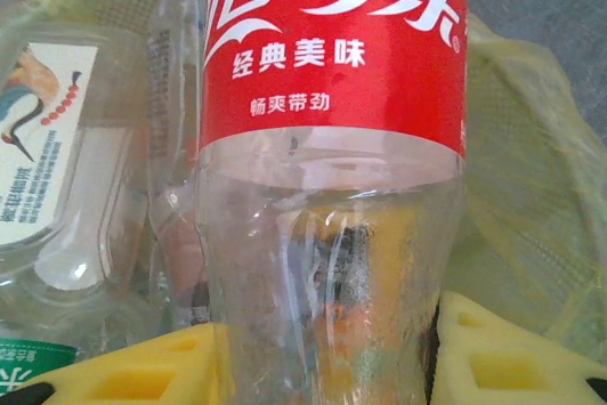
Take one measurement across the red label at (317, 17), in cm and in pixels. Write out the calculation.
Actual size ≈ 5.1 cm
Opposite edges: (208, 15), (464, 22)
Size in the image = √((464 − 208)² + (22 − 15)²) = 256 px
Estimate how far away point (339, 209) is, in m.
0.071
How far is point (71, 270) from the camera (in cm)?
13.9
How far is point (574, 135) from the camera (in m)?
0.151
